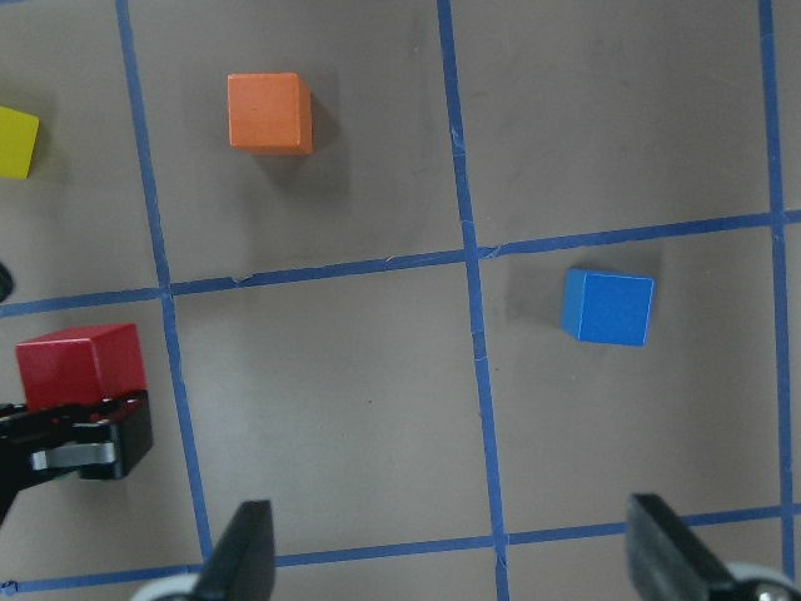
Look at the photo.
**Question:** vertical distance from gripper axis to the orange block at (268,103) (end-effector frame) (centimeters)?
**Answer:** 16.5 cm up

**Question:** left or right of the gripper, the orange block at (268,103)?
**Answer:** Left

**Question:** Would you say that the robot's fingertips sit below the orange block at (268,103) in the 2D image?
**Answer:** Yes

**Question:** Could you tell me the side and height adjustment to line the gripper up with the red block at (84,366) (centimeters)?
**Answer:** 19.4 cm left; 0.1 cm up

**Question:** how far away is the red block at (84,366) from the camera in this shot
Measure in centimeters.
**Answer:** 33.1 cm

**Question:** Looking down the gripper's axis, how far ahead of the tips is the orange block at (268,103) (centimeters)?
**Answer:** 25.7 cm

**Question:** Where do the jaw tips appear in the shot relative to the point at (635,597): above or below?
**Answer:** Above

